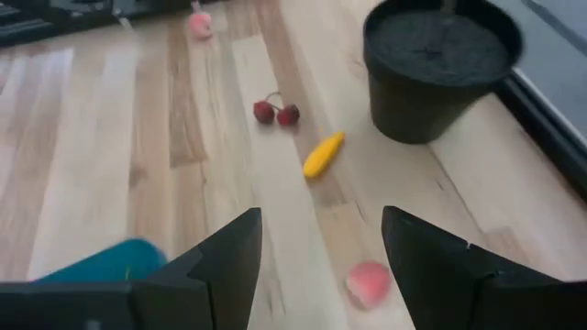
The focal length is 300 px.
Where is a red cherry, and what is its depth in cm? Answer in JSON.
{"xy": [263, 113], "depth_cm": 31.6}
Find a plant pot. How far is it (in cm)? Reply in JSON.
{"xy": [418, 104], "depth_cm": 23.5}
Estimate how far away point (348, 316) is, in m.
0.23
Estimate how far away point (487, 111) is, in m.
0.32
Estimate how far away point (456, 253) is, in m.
0.07
